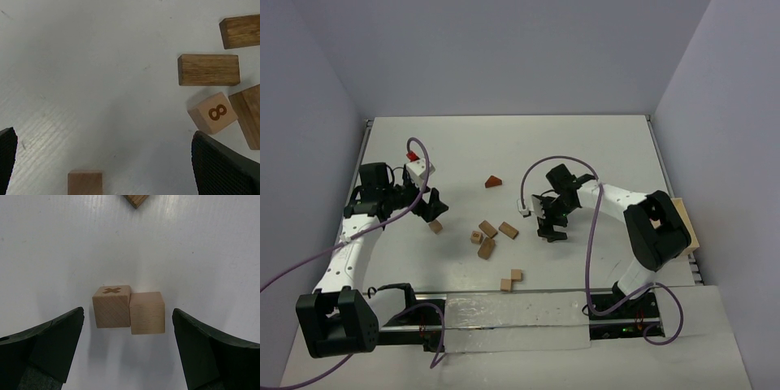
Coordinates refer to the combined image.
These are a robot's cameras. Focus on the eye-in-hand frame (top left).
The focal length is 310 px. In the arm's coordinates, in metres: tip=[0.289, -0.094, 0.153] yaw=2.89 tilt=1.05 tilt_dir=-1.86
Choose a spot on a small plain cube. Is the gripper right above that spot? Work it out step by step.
Small plain cube: at (85, 190)
Where the gripper would land: (98, 144)
Error right in the picture: about -0.012 m
Error up in the picture: about -0.039 m
Picture right, in the arm's axes = (cos(yaw), sin(yaw)) = (cos(2.89), sin(2.89)) = (-0.969, 0.249)
Picture up, in the arm's axes = (-sin(yaw), cos(yaw)) = (-0.249, -0.969)
Move = error right * picture right + error up * picture up = -0.012 * (-0.969, 0.249) + (-0.039) * (-0.249, -0.969) = (0.021, 0.035) m
Target = tip + move = (0.289, -0.094) + (0.021, 0.035) = (0.310, -0.059) m
Distance to move = sqrt(0.021^2 + 0.035^2) = 0.041 m
Lined up (within 0.02 m)? 0.041 >= 0.02, so no
